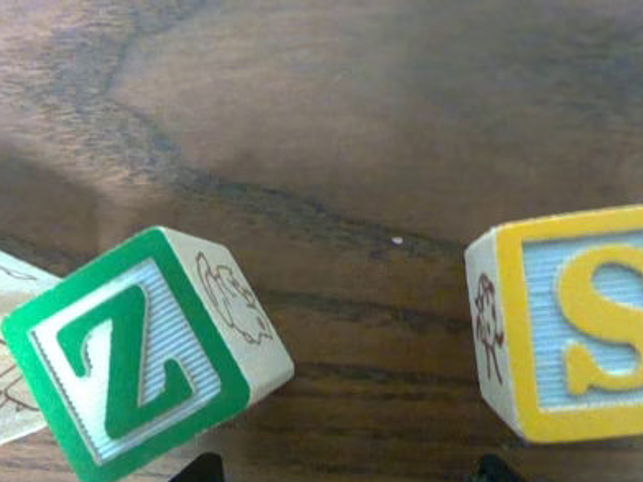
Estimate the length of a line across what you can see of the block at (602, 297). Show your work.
Actual span ≈ 3.0 cm
Endpoints: (592, 211), (620, 434)
Apparent span = √((620 - 592)² + (434 - 211)²) = 225 px
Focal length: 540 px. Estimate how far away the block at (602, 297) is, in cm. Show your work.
Distance from the camera = focal length × actual span / apparent span = 540 × 3.0 / 225 = 7.2 cm
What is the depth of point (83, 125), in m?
0.111
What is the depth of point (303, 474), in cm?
10.5
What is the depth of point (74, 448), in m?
0.077
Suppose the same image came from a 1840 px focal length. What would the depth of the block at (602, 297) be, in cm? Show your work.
Distance from the camera = focal length × actual span / apparent span = 1840 × 3.0 / 225 = 24.5 cm
